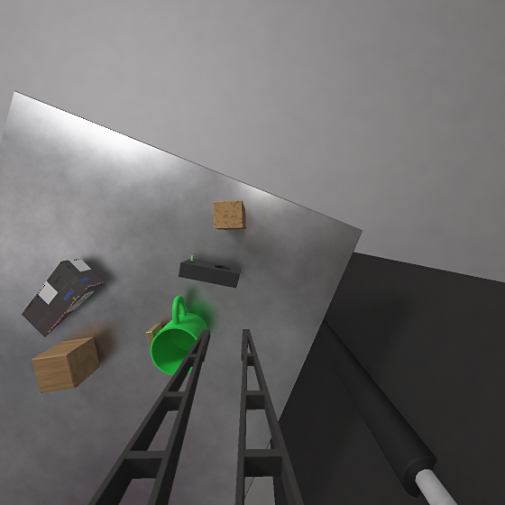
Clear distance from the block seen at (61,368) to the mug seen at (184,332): 13.6cm
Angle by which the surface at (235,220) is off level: 0°
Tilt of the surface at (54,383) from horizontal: 0°
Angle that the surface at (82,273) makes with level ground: 90°
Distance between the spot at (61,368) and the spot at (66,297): 11.2cm
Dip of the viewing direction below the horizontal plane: 85°
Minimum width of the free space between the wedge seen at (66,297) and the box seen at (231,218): 24.0cm
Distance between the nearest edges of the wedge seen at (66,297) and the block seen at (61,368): 2.7cm
